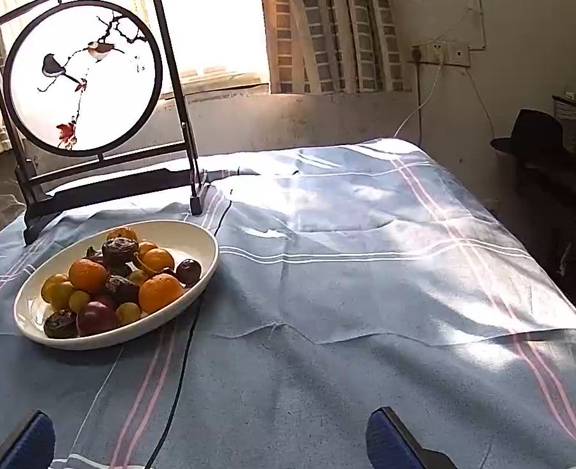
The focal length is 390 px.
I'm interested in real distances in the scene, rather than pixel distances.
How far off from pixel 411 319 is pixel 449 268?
0.326 ft

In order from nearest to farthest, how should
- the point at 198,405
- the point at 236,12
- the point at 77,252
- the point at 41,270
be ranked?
the point at 198,405 < the point at 41,270 < the point at 77,252 < the point at 236,12

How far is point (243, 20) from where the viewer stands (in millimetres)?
1230

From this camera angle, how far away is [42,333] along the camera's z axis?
0.351 metres

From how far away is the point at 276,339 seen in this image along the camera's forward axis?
32.7 centimetres

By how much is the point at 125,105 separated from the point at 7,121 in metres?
0.247

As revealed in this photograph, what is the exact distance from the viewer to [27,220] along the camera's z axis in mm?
647

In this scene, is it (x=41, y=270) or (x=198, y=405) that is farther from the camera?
(x=41, y=270)

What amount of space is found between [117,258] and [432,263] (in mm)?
361

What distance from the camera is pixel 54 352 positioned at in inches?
13.38

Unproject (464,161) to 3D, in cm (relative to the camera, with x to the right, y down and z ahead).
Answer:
(66.4, -28.8, 134.9)

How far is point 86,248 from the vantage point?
0.507m

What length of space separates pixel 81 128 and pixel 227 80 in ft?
2.464

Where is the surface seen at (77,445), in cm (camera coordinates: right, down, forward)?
(-15.8, 15.9, 23.6)

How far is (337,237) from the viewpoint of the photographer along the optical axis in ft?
1.686

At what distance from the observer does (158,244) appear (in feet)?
1.692

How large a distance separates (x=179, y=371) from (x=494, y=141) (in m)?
1.354

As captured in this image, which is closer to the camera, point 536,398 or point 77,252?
point 536,398

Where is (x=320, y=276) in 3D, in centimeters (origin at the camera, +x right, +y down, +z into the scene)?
(3.7, 4.6, 43.3)

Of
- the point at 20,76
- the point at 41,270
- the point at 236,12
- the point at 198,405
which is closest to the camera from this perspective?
the point at 198,405

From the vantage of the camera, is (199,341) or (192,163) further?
(192,163)

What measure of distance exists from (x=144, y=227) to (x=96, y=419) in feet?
1.037

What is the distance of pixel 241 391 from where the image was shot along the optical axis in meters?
0.286
